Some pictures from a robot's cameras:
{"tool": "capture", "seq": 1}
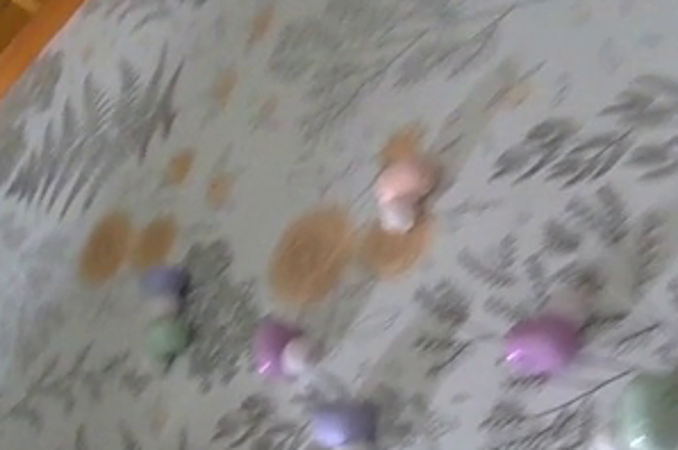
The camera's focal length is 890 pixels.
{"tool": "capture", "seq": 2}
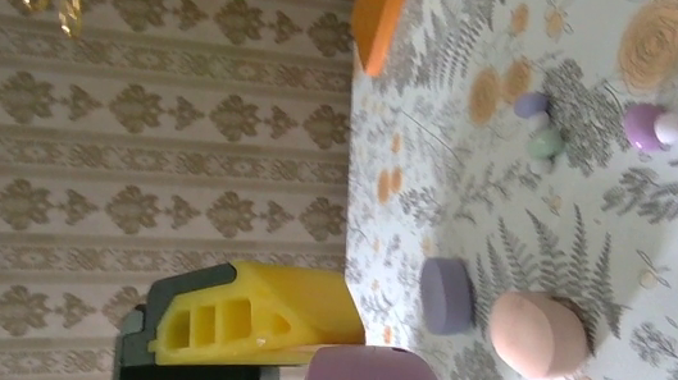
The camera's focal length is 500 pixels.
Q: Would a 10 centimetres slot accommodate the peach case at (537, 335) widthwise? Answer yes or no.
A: Yes
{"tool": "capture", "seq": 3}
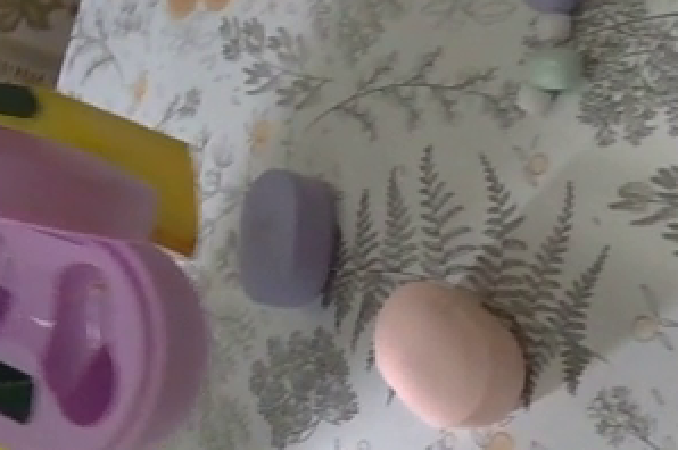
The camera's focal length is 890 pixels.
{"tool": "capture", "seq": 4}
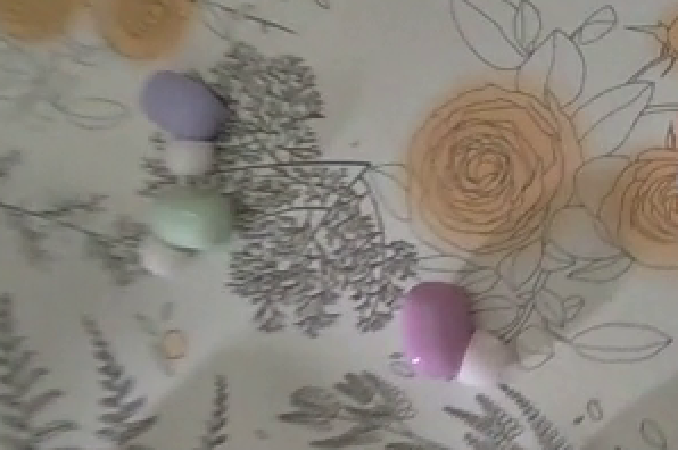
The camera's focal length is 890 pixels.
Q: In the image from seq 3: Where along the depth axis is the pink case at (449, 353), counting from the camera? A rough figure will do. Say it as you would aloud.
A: Twenty-nine centimetres
